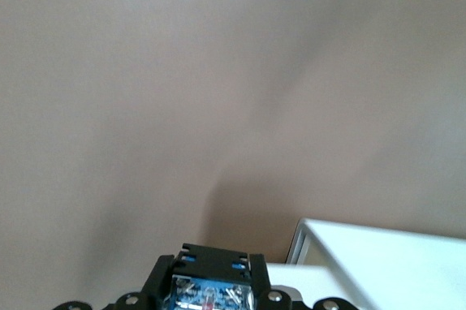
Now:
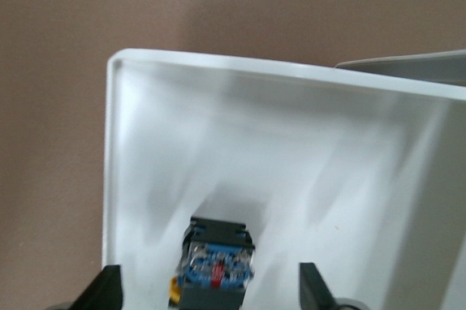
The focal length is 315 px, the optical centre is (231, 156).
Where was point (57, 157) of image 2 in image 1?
[119, 270]
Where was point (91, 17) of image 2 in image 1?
[151, 189]
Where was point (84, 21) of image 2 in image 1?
[146, 192]
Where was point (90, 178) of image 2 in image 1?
[140, 282]
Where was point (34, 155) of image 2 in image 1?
[105, 270]
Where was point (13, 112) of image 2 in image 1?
[94, 245]
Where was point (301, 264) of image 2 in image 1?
on the gripper
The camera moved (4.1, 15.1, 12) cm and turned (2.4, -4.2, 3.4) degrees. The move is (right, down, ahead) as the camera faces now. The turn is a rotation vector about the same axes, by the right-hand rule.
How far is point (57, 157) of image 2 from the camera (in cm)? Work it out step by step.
Match in image 1: (119, 270)
Lens distortion: small
With the camera's turn undone = (119, 270) rotated by (-2.4, 4.2, -3.4) degrees = (150, 288)
Parallax in y = 288 − 157 = 131 px
Pixels from centre = 288 − 156 = 132 px
Depth = (focal length × move down − pixels from centre × move ahead) ÷ parallax = (315 × 15.1 − 132 × 12) ÷ 131 = (4756.5 − 1584) ÷ 131 = 3172.5 ÷ 131 = 24.2 cm
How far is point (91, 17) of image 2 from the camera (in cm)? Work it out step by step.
Match in image 1: (151, 189)
Lens distortion: small
With the camera's turn undone = (151, 189) rotated by (-2.4, 4.2, -3.4) degrees = (177, 206)
Parallax in y = 206 − 17 = 189 px
Pixels from centre = 206 − 156 = 50 px
Depth = (focal length × move down − pixels from centre × move ahead) ÷ parallax = (315 × 15.1 − 50 × 12) ÷ 189 = (4756.5 − 600) ÷ 189 = 4156.5 ÷ 189 = 22.0 cm
